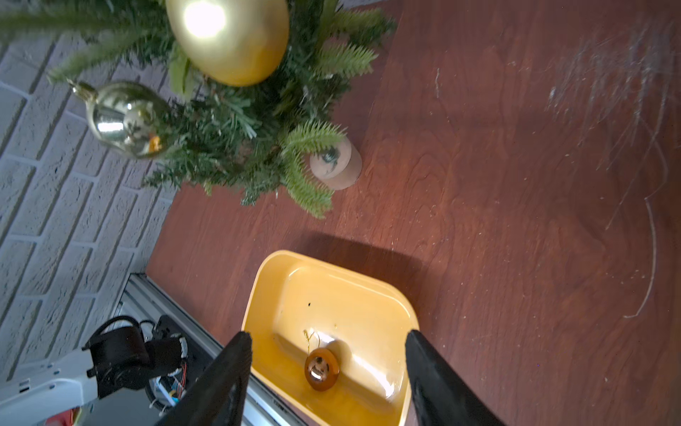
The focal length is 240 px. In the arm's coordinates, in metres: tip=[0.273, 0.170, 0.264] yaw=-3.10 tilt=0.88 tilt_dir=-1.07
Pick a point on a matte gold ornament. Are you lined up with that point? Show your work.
Matte gold ornament: pixel (230, 34)
Spot straight below the gripper: (414, 311)
Gap right in the image ≈ -0.028 m
Gap up in the image ≈ 0.120 m
Image right, in the arm's axes = (cos(yaw), sin(yaw)) = (cos(-3.10), sin(-3.10)) = (-0.999, -0.042)
Image up, in the arm's axes = (-sin(yaw), cos(yaw)) = (0.042, -0.999)
Move = gap right × image right + gap up × image up = -0.028 × (-0.999, -0.042) + 0.120 × (0.042, -0.999) = (0.033, -0.119) m
Goal = tip + move = (0.273, 0.170) + (0.033, -0.119) = (0.306, 0.051) m
Distance to move = √(0.033² + (-0.119)²) = 0.123 m
Lined up (within 0.02 m)? 0.123 ≥ 0.02, so no
